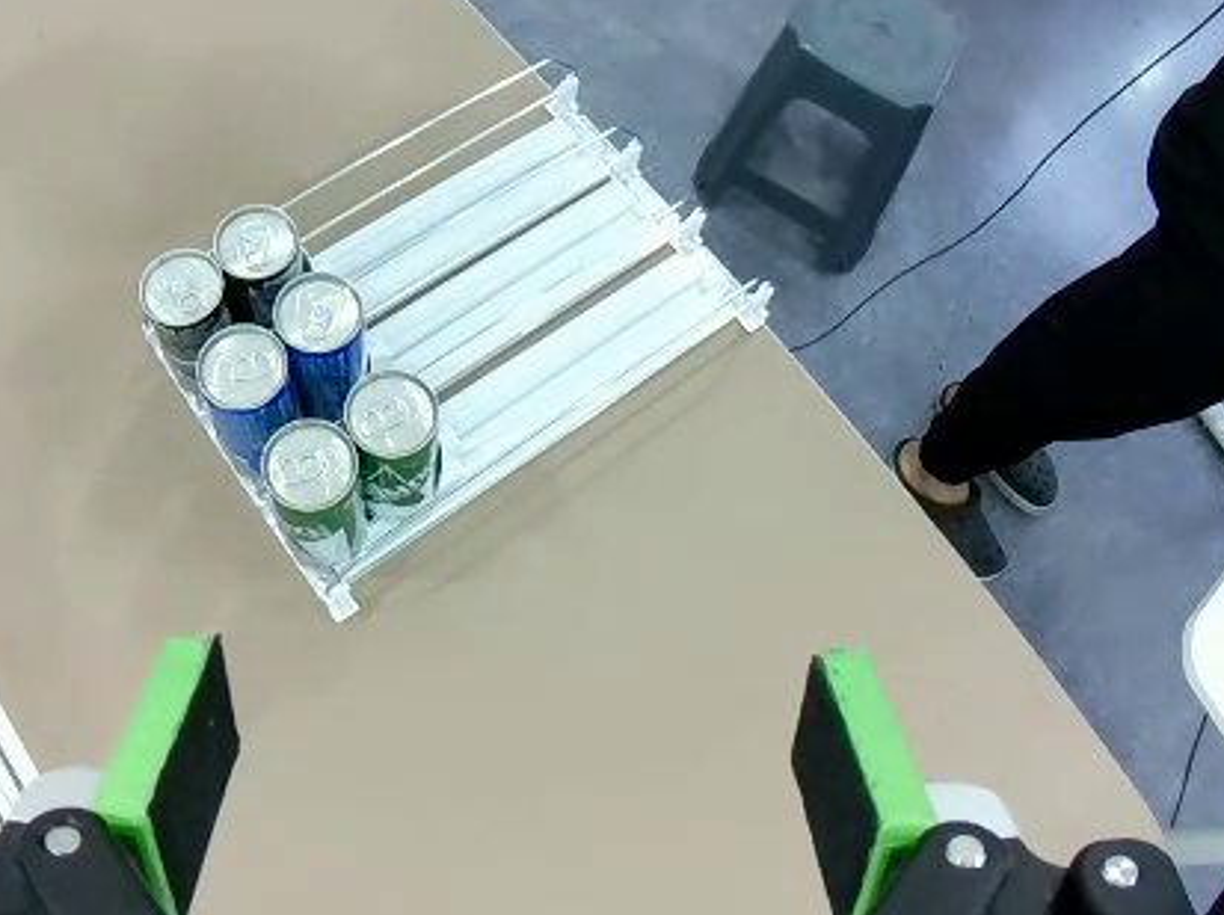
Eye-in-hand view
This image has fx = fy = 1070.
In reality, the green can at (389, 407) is 4.3 centimeters wide.
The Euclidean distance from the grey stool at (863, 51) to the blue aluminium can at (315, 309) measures 122.0 centimeters.
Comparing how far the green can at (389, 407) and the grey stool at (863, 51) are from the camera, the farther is the grey stool.
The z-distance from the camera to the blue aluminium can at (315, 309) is 59.7 centimeters.
